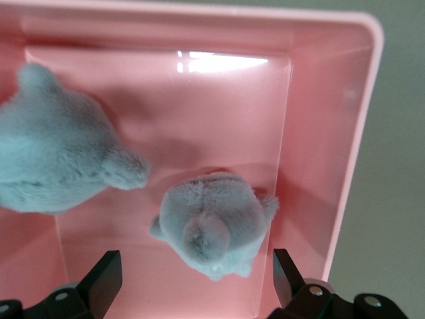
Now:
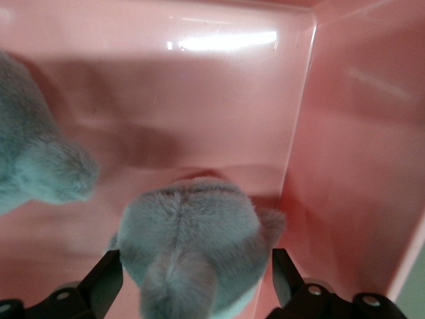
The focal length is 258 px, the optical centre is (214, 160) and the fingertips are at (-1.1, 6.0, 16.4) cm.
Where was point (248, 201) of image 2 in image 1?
[249, 186]
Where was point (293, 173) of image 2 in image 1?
[283, 168]
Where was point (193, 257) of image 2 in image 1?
[214, 217]
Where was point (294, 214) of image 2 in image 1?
[285, 197]
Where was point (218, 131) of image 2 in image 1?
[226, 139]
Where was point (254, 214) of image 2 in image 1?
[254, 195]
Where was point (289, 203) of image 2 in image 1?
[281, 190]
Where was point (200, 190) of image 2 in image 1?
[216, 179]
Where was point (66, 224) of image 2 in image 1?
[119, 213]
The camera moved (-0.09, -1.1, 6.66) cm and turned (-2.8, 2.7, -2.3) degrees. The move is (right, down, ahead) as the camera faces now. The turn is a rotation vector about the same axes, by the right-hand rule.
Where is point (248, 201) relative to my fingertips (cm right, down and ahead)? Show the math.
In image 1: (249, 186)
Lens distortion: small
Without the rotation = (249, 186) rotated by (2.8, -2.7, 2.3) degrees = (236, 174)
Shift in y = 174 - 201 = -27 px
Pixels from centre = 174 - 160 = 14 px
Depth = (focal length * move down - pixels from centre * move ahead) / shift = (258 * (-1.1) - 14 * 6.66) / (-27) = (-283.8 - 93.24) / (-27) = -377.04 / (-27) = 14.0 cm
Right of the camera = (x - centre x) * depth / focal length = (248 - 214) * 14.0 / 258 = 1.8 cm
Down from the camera = (y - centre y) * depth / focal length = (201 - 160) * 14.0 / 258 = 2.2 cm
From the fingertips = (right, down, depth) - fingertips = (1.8, 2.2, 14.0) - (-1.1, 6.0, 16.4) = (2.9, -3.8, -2.4) cm
Would the fingertips close on that exact spot? no
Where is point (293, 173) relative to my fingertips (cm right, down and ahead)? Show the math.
In image 1: (283, 168)
Lens distortion: small
Without the rotation = (283, 168) rotated by (2.8, -2.7, 2.3) degrees = (270, 158)
Shift in x = 270 - 293 = -23 px
Pixels from centre = 270 - 214 = 56 px
Depth = (focal length * move right - pixels from centre * move ahead) / shift = (258 * (-0.09) - 56 * 6.66) / (-23) = (-23.22 - 372.96) / (-23) = -396.18 / (-23) = 17.2 cm
Right of the camera = (x - centre x) * depth / focal length = (293 - 214) * 17.2 / 258 = 5.3 cm
Down from the camera = (y - centre y) * depth / focal length = (173 - 160) * 17.2 / 258 = 0.9 cm
From the fingertips = (right, down, depth) - fingertips = (5.3, 0.9, 17.2) - (-1.1, 6.0, 16.4) = (6.4, -5.1, 0.8) cm
Would the fingertips close on that exact spot? no
